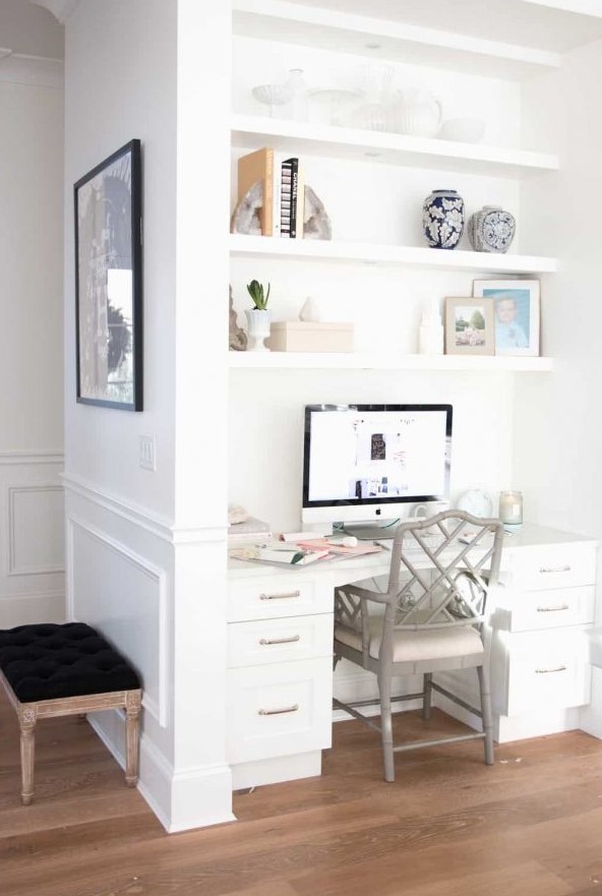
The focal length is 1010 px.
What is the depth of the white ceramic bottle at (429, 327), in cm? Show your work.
Edges: (430, 298), (430, 355)
True span ≈ 22.1 cm
Span in pixels = 355 − 298 = 57 px
Depth = focal length × true span ÷ span in pixels = 1010 × 22.1 ÷ 57 = 391.6 cm
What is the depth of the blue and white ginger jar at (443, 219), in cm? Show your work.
Edges: (443, 189), (443, 249)
True span ≈ 22.8 cm
Span in pixels = 249 − 189 = 60 px
Depth = focal length × true span ÷ span in pixels = 1010 × 22.8 ÷ 60 = 383.8 cm
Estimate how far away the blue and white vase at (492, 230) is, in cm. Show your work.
Edges: (467, 230), (516, 230)
True span ≈ 18.9 cm
Span in pixels = 516 − 467 = 49 px
Depth = focal length × true span ÷ span in pixels = 1010 × 18.9 ÷ 49 = 389.6 cm
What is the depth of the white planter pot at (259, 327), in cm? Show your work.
Edges: (257, 308), (259, 352)
True span ≈ 15.0 cm
Span in pixels = √((259 − 257)² + (352 − 308)²) = 44 px
Depth = focal length × true span ÷ span in pixels = 1010 × 15.0 ÷ 44 = 344.3 cm
